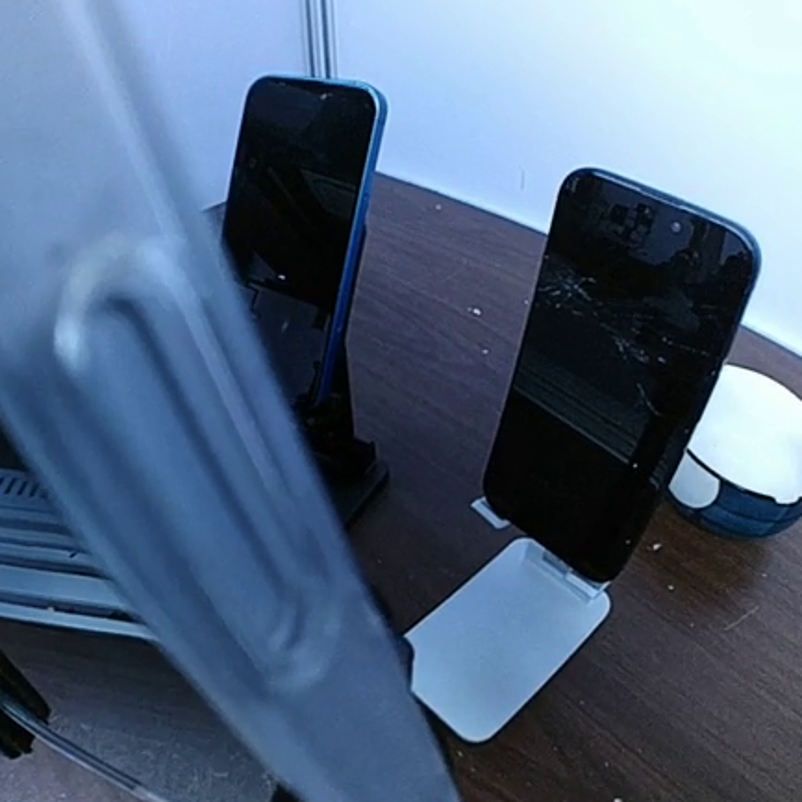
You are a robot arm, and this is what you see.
**If the cracked phone seen at <647, 278> slides left in the image, does the sideways gap between it and the blue-edged phone seen at <310, 136> get smaller?
A: no B: yes**
B

**If the photo were flipped upside down, which of the blue-edged phone seen at <310, 136> or the cracked phone seen at <647, 278> would end up nearer the top edge?
A: the blue-edged phone B: the cracked phone**
B

**If paper is unrolled rightward across the image from beyond both, which of the cracked phone seen at <647, 278> or the blue-edged phone seen at <310, 136> vanishes under it second?
A: the blue-edged phone B: the cracked phone**
B

